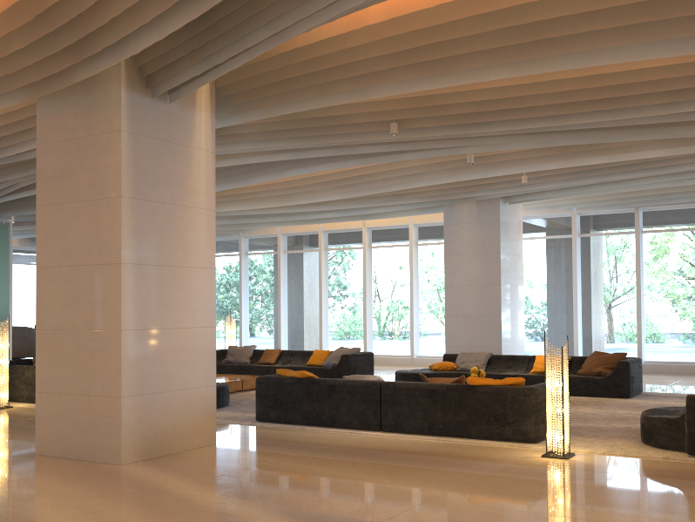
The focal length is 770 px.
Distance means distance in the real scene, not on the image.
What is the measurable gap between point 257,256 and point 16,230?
6.27m

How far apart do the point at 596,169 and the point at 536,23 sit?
6.55 m

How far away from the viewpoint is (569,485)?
5972mm

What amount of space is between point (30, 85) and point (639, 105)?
245 inches

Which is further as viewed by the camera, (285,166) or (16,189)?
(16,189)

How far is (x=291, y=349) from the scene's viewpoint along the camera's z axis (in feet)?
69.6

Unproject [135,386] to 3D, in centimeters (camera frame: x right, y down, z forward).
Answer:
(-200, 119, 749)

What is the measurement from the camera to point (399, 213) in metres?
17.4

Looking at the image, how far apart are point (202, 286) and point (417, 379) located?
221 inches

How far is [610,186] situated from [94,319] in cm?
927

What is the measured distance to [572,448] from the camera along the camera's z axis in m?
7.47

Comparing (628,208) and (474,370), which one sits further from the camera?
(628,208)

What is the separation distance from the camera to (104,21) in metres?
6.25

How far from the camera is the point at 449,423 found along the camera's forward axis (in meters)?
8.28

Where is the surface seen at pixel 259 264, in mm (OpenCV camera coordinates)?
(-2437, 105, 21959)

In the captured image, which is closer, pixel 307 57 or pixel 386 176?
pixel 307 57

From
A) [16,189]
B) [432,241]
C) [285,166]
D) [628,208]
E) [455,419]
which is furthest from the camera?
[432,241]

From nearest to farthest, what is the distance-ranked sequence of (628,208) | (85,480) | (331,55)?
(85,480), (331,55), (628,208)

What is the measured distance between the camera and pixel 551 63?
6759mm

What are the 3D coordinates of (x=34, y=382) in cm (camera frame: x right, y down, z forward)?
(-479, 187, 1226)

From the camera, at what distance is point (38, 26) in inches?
270

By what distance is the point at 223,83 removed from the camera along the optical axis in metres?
8.46

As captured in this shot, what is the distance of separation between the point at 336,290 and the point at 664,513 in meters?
15.6
